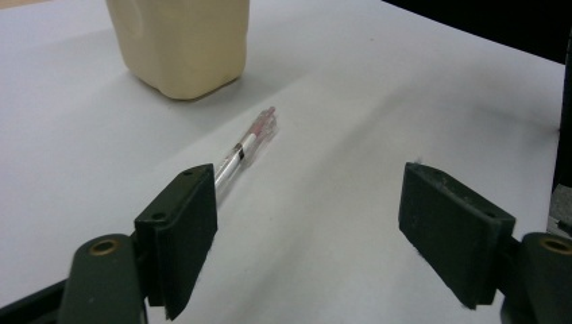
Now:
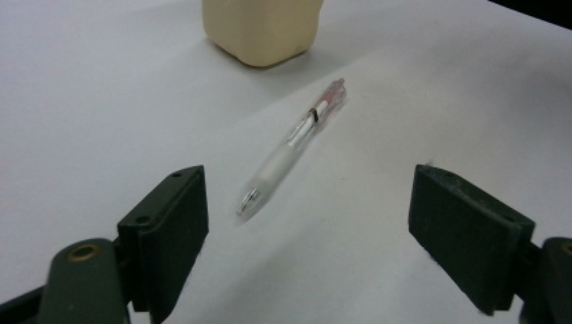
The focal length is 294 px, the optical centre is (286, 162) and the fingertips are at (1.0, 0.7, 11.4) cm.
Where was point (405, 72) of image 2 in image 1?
[339, 93]
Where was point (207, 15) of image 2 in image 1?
[124, 48]
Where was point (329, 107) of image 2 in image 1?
[258, 139]
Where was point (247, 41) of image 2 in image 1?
[166, 75]
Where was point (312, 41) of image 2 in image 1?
[242, 67]
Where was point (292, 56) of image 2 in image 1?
[222, 84]
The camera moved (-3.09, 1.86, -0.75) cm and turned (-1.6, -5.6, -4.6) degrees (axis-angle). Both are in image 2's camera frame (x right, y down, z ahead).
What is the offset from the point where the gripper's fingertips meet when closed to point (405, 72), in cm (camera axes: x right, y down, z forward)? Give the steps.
Match in image 1: (339, 93)
Lens distortion: small
With the camera's turn undone = (339, 93) rotated by (1.6, 5.6, 4.6) degrees = (376, 88)
Shift in x = 376 - 405 = -29 px
Pixels from centre = 376 - 286 = 90 px
Depth = (focal length * move right - pixels from centre * move ahead) / shift = (294 * (-3.09) - 90 * (-0.75)) / (-29) = (-908.46 - (-67.5)) / (-29) = -840.96 / (-29) = 29.0 cm
Right of the camera ~ 11.9 cm
Down from the camera ~ -9.0 cm
Offset = (right, down, depth) - fingertips = (11.9, -9.0, 29.0) - (1.0, 0.7, 11.4) = (10.9, -9.7, 17.6) cm
Between the fingers? no
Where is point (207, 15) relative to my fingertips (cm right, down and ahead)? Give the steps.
Match in image 1: (124, 48)
Lens distortion: small
With the camera's turn undone = (124, 48) rotated by (1.6, 5.6, 4.6) degrees = (167, 33)
Shift in x = 167 - 207 = -40 px
Pixels from centre = 167 - 286 = -119 px
Depth = (focal length * move right - pixels from centre * move ahead) / shift = (294 * (-3.09) - (-119) * (-0.75)) / (-40) = (-908.46 - 89.25) / (-40) = -997.71 / (-40) = 24.9 cm
Right of the camera = (x - centre x) * depth / focal length = (207 - 286) * 24.9 / 294 = -6.7 cm
Down from the camera = (y - centre y) * depth / focal length = (15 - 162) * 24.9 / 294 = -12.4 cm
Offset = (right, down, depth) - fingertips = (-6.7, -12.4, 24.9) - (1.0, 0.7, 11.4) = (-7.7, -13.1, 13.5) cm
Between the fingers? no
